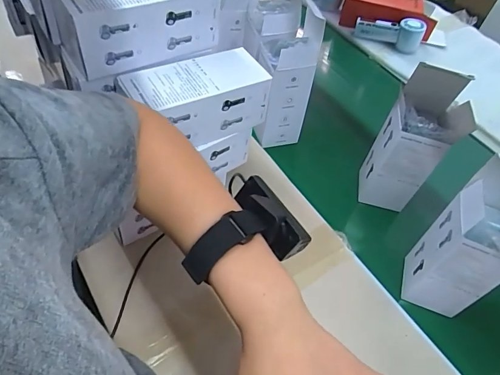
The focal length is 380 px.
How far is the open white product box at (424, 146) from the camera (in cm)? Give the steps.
Edges: (457, 71), (386, 208)
True span: about 22.7 cm
Apparent span = sqrt((457 - 386)^2 + (208 - 71)^2) = 154 px
Distance = focal length * true span / apparent span = 380 * 22.7 / 154 = 56.0 cm
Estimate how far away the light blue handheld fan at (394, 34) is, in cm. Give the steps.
Edges: (357, 18), (421, 40)
True span: about 16.3 cm
Apparent span = sqrt((421 - 357)^2 + (40 - 18)^2) = 68 px
Distance = focal length * true span / apparent span = 380 * 16.3 / 68 = 91.1 cm
